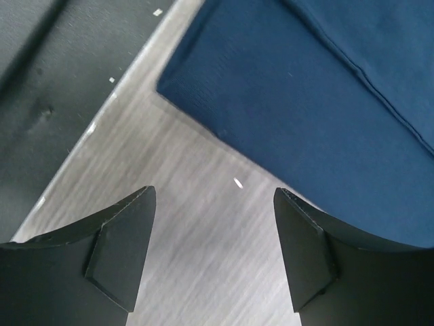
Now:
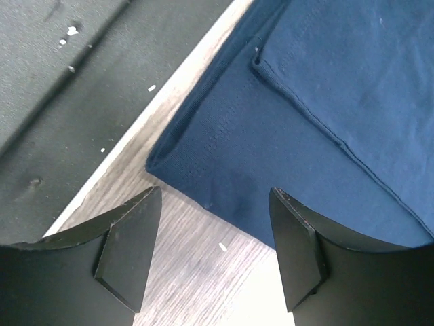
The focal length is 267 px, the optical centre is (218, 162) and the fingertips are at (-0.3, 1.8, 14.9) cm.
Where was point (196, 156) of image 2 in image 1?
[207, 79]
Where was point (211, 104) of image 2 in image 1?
[220, 20]
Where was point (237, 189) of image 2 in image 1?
[251, 118]
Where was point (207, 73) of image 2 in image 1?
out of view
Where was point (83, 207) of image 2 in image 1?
[95, 134]
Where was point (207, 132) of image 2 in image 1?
[217, 50]
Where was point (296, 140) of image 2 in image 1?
[310, 66]
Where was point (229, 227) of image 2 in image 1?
[244, 162]
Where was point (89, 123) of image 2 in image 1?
[96, 48]
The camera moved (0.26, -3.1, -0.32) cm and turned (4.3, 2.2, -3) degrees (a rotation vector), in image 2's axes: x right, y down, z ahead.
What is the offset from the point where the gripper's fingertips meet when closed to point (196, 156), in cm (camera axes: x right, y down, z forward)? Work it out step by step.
In image 1: (207, 79)
Lens distortion: small
With the camera's turn undone = (207, 79) rotated by (-4.3, -2.2, 3) degrees = (201, 100)
Shift in y = 100 - 156 = -56 px
Pixels from centre = 100 - 162 = -62 px
Depth = (focal length * move down - pixels from centre * move ahead) / shift = (267 * (-3.1) - (-62) * (-0.32)) / (-56) = (-827.7 - 19.84) / (-56) = -847.54 / (-56) = 15.1 cm
Right of the camera = (x - centre x) * depth / focal length = (196 - 218) * 15.1 / 267 = -1.2 cm
Down from the camera = (y - centre y) * depth / focal length = (156 - 162) * 15.1 / 267 = -0.3 cm
Offset = (right, down, depth) - fingertips = (-1.2, -0.3, 15.1) - (-0.3, 1.8, 14.9) = (-0.9, -2.1, 0.2) cm
Is that point where the fingertips would close? no
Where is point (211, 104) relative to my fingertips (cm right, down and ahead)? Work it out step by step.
In image 1: (220, 20)
Lens distortion: small
With the camera's turn undone = (220, 20) rotated by (-4.3, -2.2, 3) degrees = (217, 45)
Shift in y = 45 - 104 = -59 px
Pixels from centre = 45 - 162 = -117 px
Depth = (focal length * move down - pixels from centre * move ahead) / shift = (267 * (-3.1) - (-117) * (-0.32)) / (-59) = (-827.7 - 37.44) / (-59) = -865.14 / (-59) = 14.7 cm
Right of the camera = (x - centre x) * depth / focal length = (211 - 218) * 14.7 / 267 = -0.4 cm
Down from the camera = (y - centre y) * depth / focal length = (104 - 162) * 14.7 / 267 = -3.2 cm
Offset = (right, down, depth) - fingertips = (-0.4, -3.2, 14.7) - (-0.3, 1.8, 14.9) = (-0.1, -5.0, -0.2) cm
Is that point where the fingertips would close? no
